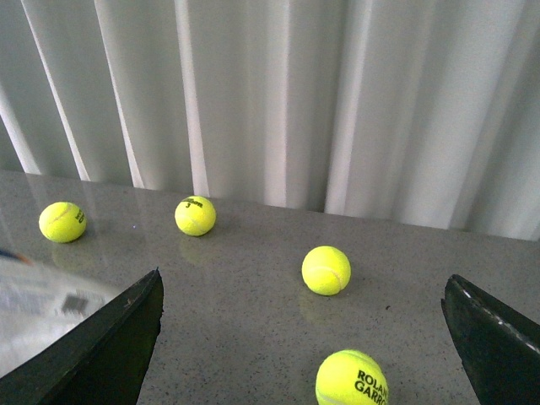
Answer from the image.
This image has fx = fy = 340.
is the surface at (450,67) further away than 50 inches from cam No.
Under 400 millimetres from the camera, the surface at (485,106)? No.
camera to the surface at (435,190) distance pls The z-distance from the camera to the surface at (435,190) is 60.8 centimetres.
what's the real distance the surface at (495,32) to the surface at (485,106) The straight-line distance between the surface at (495,32) and the surface at (485,106) is 10.3 centimetres.
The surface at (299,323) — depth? From the lens, the surface at (299,323) is about 43.3 centimetres away.
